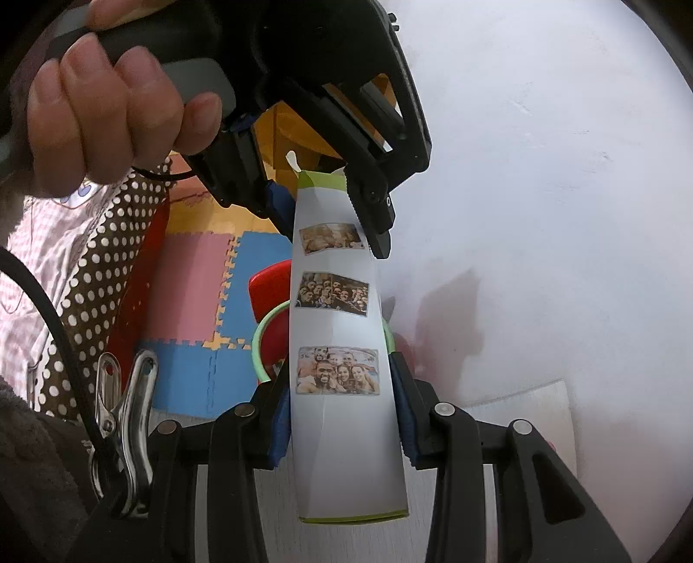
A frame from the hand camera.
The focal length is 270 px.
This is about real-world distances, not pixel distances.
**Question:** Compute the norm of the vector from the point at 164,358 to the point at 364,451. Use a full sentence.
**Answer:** Going straight from the point at 164,358 to the point at 364,451 covers 102.5 centimetres.

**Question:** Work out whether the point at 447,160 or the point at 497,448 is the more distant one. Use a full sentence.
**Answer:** Of the point at 447,160 and the point at 497,448, the more remote from the camera is the point at 447,160.

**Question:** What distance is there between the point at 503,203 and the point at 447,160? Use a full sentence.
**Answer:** The point at 503,203 and the point at 447,160 sit about 19.2 centimetres from each other.

